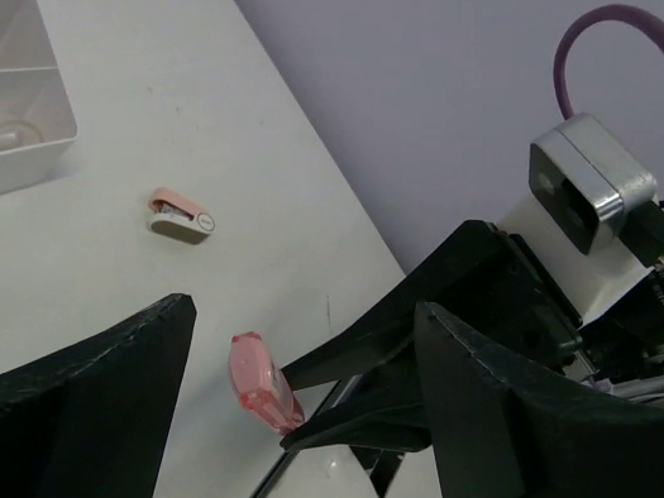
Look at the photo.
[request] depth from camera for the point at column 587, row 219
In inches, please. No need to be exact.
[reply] Roughly 7 inches
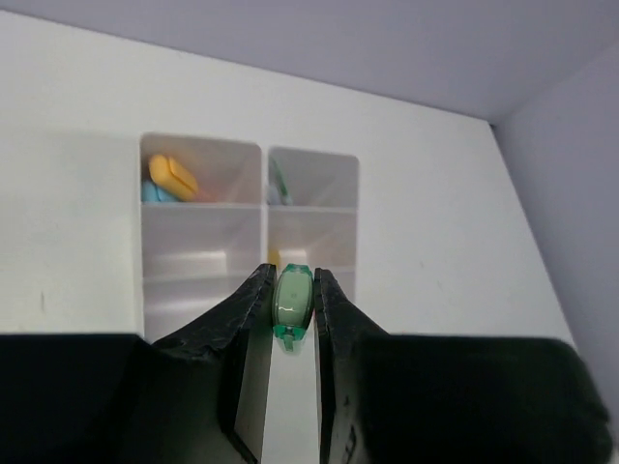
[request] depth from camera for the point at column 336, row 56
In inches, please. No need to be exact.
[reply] Roughly 21 inches
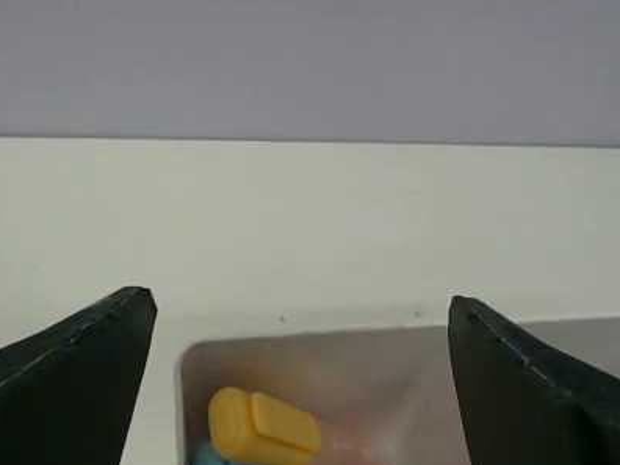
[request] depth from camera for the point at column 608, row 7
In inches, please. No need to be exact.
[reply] Roughly 15 inches
